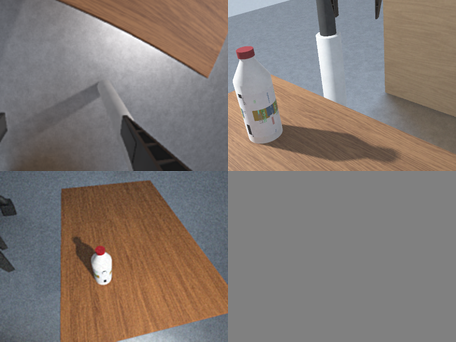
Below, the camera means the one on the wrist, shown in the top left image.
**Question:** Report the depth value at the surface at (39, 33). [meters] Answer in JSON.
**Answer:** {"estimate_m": 1.062}

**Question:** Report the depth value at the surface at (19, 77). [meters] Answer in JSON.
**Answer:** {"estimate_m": 1.115}

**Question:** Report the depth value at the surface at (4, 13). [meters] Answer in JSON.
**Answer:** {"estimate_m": 0.975}

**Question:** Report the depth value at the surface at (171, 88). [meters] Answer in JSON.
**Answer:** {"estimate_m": 1.360}

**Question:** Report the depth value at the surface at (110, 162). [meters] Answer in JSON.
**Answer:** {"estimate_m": 1.460}

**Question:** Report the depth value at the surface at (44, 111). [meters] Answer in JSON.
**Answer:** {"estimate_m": 1.219}

